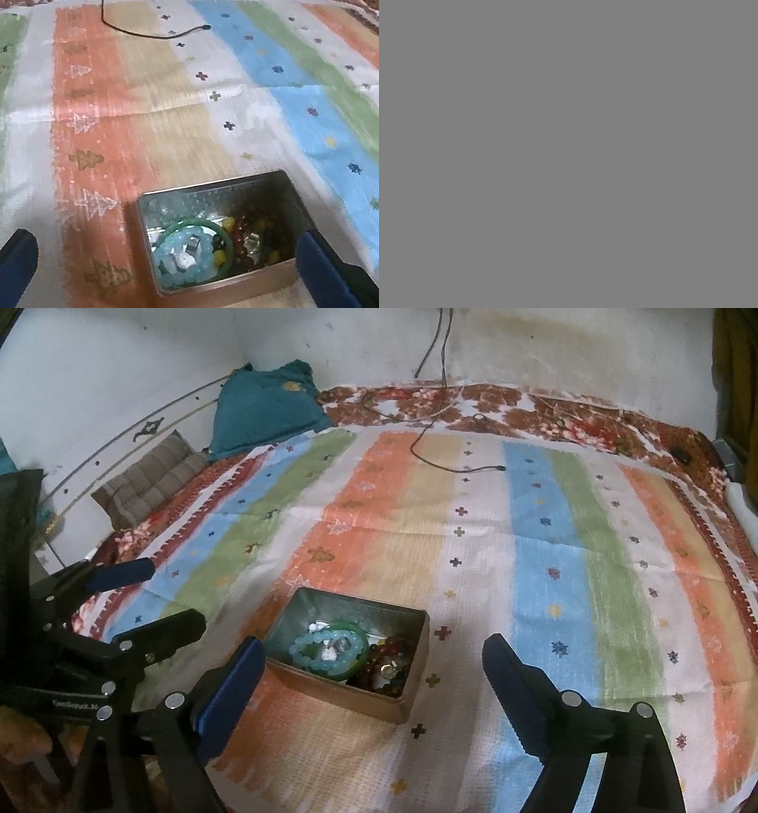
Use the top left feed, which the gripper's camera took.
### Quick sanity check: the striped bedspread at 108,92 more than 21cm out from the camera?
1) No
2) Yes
2

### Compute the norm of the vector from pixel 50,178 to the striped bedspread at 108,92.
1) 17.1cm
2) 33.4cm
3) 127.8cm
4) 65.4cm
1

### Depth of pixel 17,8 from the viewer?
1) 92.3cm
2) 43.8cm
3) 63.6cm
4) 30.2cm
3

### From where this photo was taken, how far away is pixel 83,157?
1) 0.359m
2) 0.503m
1

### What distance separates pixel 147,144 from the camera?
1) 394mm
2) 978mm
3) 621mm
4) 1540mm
1

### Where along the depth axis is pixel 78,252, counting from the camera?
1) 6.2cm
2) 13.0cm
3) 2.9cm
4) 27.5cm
4

